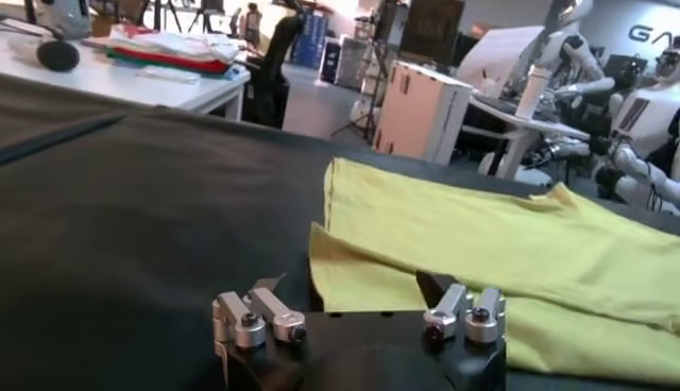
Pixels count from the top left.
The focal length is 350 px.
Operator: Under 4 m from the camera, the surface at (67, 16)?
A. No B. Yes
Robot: B
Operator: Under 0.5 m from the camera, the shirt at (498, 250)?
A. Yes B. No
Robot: A
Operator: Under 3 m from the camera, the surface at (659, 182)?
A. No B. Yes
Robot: B
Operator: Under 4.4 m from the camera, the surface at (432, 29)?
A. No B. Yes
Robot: B
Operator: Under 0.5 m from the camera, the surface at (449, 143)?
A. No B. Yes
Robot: A
